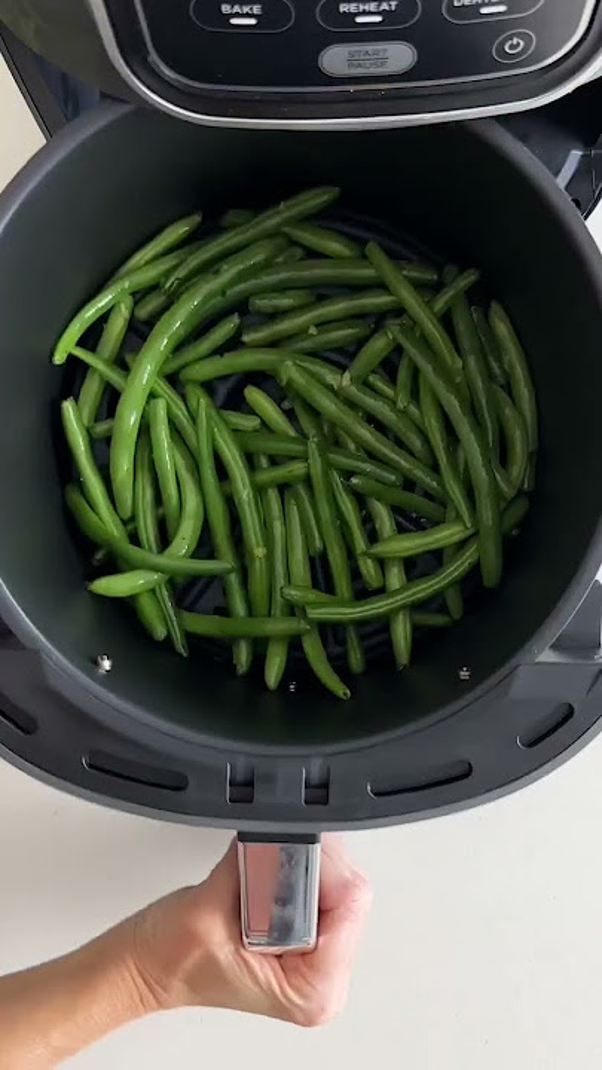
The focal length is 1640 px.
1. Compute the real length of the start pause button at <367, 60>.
I make the start pause button at <367, 60> about 0.028 m.
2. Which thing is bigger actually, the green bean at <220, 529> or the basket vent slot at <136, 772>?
The green bean is larger.
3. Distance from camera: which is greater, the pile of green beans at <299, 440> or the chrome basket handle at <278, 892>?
The pile of green beans, I'd say.
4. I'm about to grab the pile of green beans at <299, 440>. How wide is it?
It's about 0.177 m across.
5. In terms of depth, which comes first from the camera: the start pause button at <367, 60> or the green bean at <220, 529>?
The start pause button is nearer.
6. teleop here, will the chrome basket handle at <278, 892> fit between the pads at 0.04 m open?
yes
